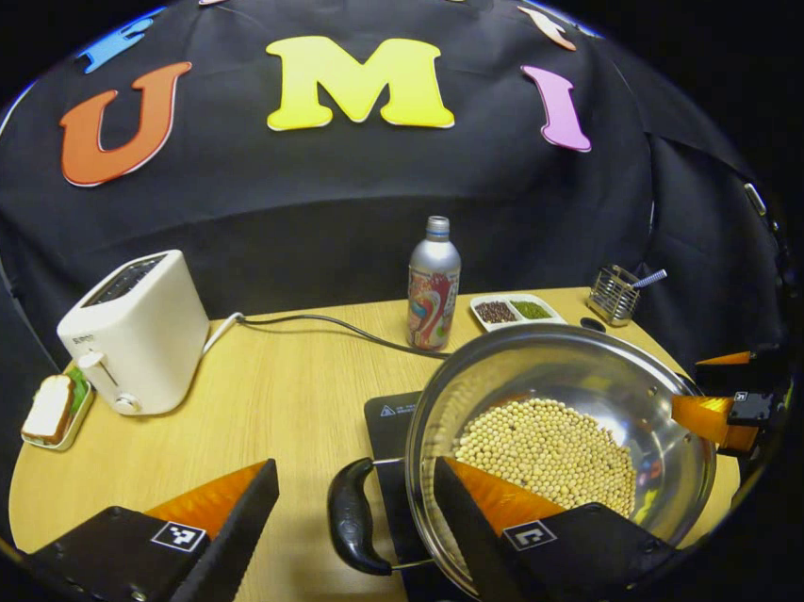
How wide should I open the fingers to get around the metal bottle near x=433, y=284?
My estimate is 5.6 centimeters.

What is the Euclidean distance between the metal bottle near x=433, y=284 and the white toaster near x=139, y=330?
Best guess: 29.9 centimeters.

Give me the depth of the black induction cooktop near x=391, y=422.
That's 23.8 centimeters.

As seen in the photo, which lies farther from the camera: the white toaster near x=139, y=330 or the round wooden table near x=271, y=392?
The round wooden table.

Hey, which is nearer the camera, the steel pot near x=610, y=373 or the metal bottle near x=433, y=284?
The steel pot is closer.

